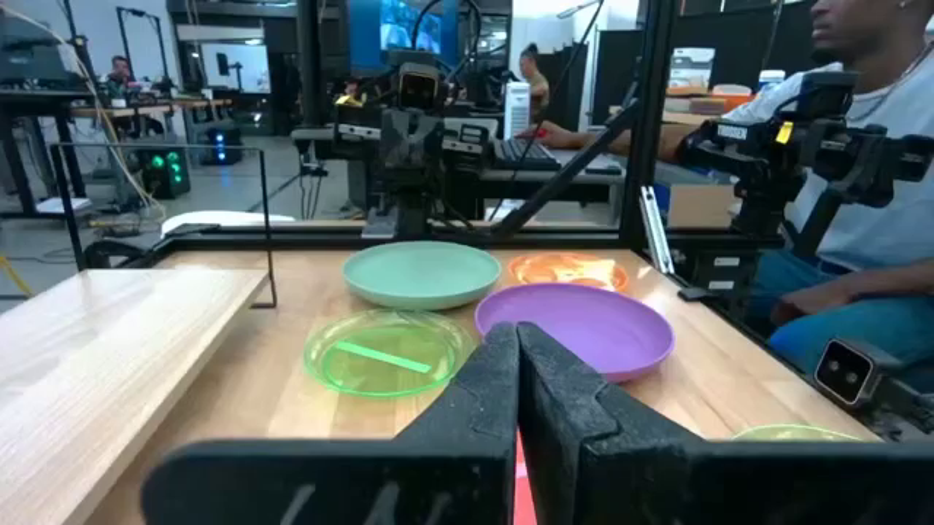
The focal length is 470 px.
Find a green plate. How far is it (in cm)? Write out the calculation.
Location: (426, 274)
Opposite edges: (343, 275), (499, 275)
Span in the image = 499 - 343 = 156 px
True span ≈ 18.8 cm
Depth = focal length * true span / span in the image = 470 * 18.8 / 156 = 56.6 cm
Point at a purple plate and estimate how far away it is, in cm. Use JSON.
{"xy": [618, 334], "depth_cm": 48.9}
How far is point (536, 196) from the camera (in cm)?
75.9
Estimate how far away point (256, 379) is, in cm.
40.4
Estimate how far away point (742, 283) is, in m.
0.82
